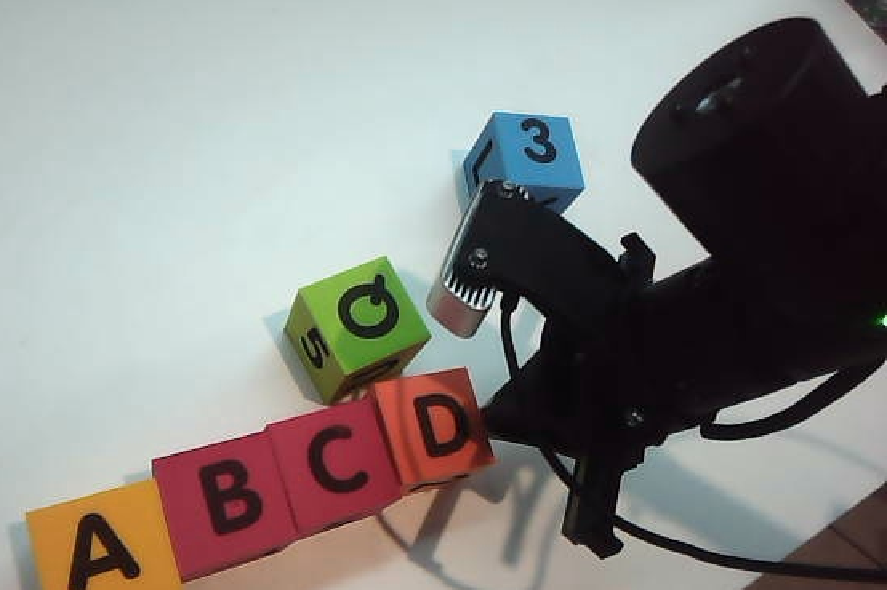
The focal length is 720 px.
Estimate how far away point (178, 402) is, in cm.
36.9
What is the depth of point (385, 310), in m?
0.363
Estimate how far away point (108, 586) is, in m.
0.286
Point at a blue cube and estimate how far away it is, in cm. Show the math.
Position in the image: (522, 149)
Opposite edges: (470, 149), (579, 168)
Size in pixels = √((579 - 470)² + (168 - 149)²) = 111 px
True size ≈ 6.8 cm
Distance from the camera = focal length × true size / size in pixels = 720 × 6.8 / 111 = 44.1 cm
